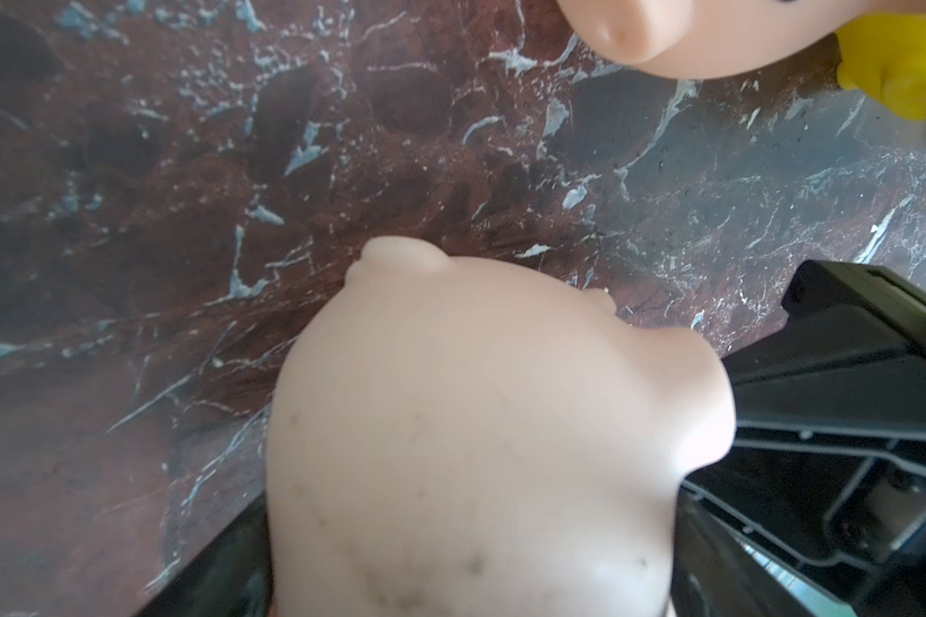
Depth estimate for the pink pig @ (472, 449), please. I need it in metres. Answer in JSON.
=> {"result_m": 0.071}
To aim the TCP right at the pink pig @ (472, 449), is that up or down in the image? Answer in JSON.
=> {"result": "up"}
